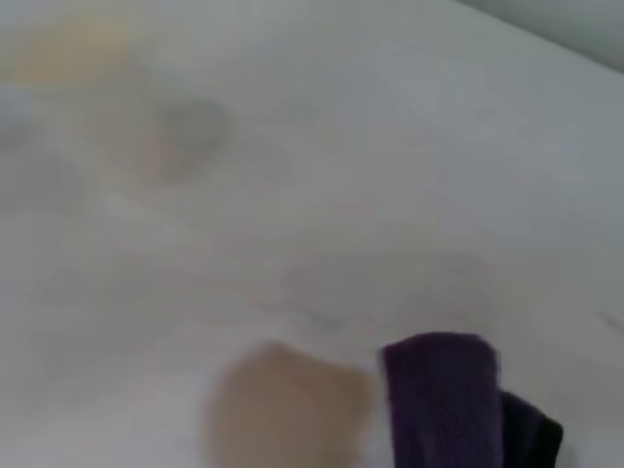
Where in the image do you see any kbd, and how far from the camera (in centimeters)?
I can't find the kbd in this picture.

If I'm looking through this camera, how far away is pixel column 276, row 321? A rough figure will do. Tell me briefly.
I'd estimate 28 centimeters.

